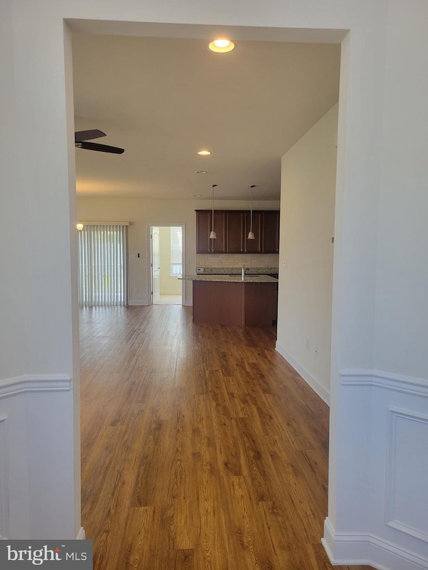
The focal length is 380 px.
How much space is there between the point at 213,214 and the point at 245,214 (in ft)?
2.49

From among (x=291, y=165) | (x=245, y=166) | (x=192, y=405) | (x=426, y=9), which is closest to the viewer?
(x=426, y=9)

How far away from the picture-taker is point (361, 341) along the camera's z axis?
5.65ft

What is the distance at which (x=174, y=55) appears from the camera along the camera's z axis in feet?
8.02

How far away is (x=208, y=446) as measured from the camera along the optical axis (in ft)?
9.02

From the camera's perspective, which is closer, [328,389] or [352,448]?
[352,448]

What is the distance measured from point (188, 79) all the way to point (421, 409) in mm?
2613

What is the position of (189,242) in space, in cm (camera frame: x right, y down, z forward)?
(-61, -106, 945)

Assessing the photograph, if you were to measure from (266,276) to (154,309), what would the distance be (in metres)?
2.89

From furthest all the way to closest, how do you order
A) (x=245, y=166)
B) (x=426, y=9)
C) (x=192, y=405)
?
(x=245, y=166) > (x=192, y=405) > (x=426, y=9)

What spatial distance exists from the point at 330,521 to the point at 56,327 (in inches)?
62.3

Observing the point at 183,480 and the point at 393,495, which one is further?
the point at 183,480

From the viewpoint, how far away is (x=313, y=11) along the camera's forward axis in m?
1.62

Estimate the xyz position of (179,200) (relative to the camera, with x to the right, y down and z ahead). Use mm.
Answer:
(-856, -2110, 9328)

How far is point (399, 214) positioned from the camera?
5.36 ft

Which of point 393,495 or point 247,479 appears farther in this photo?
point 247,479

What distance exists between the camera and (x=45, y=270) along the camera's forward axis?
1.60 metres

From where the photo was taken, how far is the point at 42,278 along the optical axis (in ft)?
5.25

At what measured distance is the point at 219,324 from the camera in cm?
735

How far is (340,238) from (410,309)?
43 centimetres

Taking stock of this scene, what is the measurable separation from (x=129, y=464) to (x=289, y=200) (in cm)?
366

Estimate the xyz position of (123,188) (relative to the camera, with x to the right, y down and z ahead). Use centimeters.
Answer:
(-189, -201, 785)

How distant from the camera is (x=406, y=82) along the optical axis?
5.21ft
